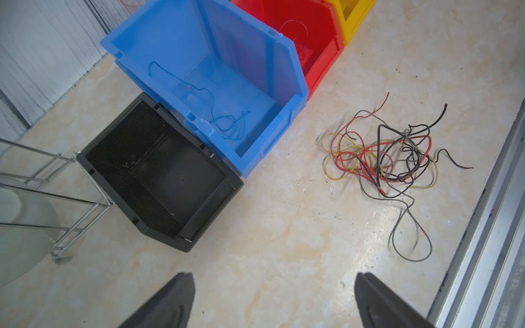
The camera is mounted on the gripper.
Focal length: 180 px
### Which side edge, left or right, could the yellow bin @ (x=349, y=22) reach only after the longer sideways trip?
Left.

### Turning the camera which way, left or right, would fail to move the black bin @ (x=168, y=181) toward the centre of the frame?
Right.

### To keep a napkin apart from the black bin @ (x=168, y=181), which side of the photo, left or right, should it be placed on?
Right.

